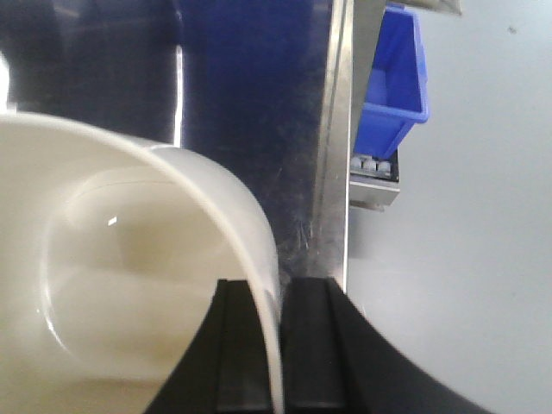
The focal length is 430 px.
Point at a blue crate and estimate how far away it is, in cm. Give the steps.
Position in the image: (395, 60)
Opposite edges: (385, 158), (417, 18)
Size in the image = √((417 - 385)² + (158 - 18)²) = 144 px
True size ≈ 38.0 cm
Depth = focal length × true size / size in the image = 430 × 38.0 / 144 = 113.5 cm
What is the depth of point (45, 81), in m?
0.354
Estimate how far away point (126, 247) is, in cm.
19.8
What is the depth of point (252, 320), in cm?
9.3
